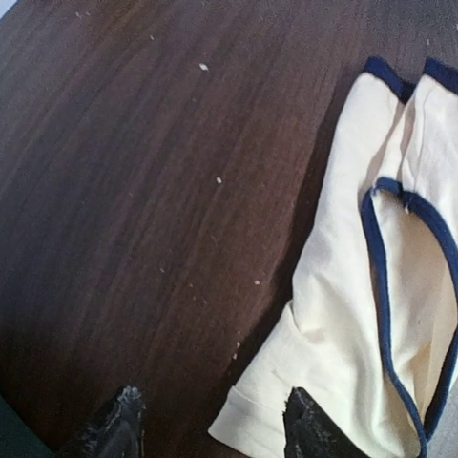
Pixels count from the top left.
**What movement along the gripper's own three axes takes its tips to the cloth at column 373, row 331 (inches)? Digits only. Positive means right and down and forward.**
[+2.5, -0.3, +0.9]

